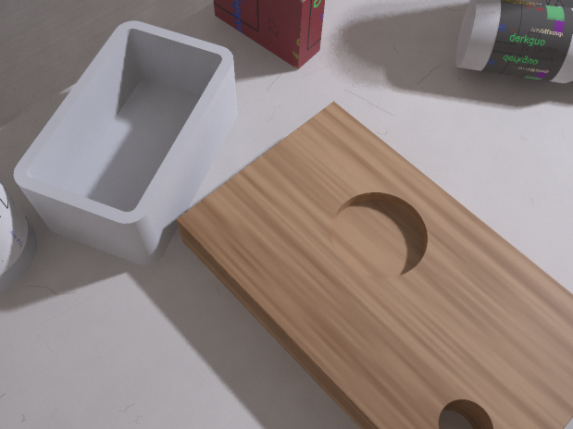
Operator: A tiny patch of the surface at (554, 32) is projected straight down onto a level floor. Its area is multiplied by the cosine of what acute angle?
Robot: 31°
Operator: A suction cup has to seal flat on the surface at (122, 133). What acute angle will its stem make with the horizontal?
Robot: 90°
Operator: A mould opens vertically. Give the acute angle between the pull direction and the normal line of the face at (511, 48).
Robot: 63°
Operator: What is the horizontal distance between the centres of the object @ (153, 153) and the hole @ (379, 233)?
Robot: 15 cm
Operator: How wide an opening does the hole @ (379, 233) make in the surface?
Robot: 5 cm
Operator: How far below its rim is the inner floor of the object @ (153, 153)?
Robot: 4 cm
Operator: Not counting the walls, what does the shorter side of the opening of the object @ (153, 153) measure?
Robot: 6 cm
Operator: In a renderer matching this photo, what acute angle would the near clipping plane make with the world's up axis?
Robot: 61°
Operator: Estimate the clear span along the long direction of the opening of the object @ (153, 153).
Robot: 11 cm
